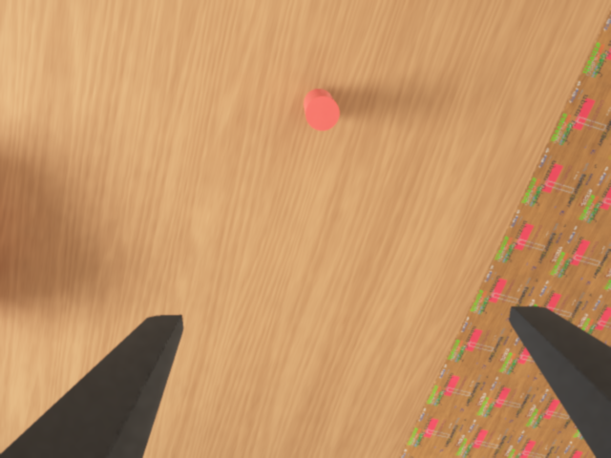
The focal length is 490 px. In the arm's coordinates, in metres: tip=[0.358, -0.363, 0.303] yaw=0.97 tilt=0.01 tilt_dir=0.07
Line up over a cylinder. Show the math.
Cylinder: pixel (321, 110)
Going straight down, the gripper lands at: (308, 120)
Gap right in the picture ≈ 0.009 m
Gap up in the picture ≈ 0.008 m
Picture right, in the arm's axes = (cos(yaw), sin(yaw)) = (cos(0.97), sin(0.97)) = (0.565, 0.825)
Picture up, in the arm's axes = (-sin(yaw), cos(yaw)) = (-0.825, 0.565)
Move = gap right × picture right + gap up × picture up = 0.009 × (0.565, 0.825) + 0.008 × (-0.825, 0.565) = (-0.002, 0.012) m
Goal = tip + move = (0.358, -0.363) + (-0.002, 0.012) = (0.356, -0.351) m
Length of the move = √((-0.002)² + 0.012²) = 0.012 m
Lined up before moving (within 0.02 m)? 0.012 < 0.02, so yes
